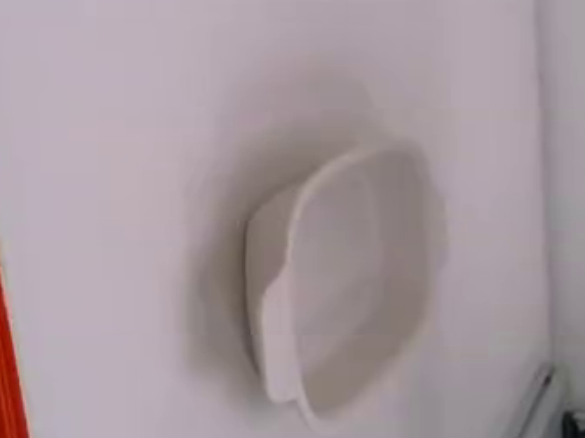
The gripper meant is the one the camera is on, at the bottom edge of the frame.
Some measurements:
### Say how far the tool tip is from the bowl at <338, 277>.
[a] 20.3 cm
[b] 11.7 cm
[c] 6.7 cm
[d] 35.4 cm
d

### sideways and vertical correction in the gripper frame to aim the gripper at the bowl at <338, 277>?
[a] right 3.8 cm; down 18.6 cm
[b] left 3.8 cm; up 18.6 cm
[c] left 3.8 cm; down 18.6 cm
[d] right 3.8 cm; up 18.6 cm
a

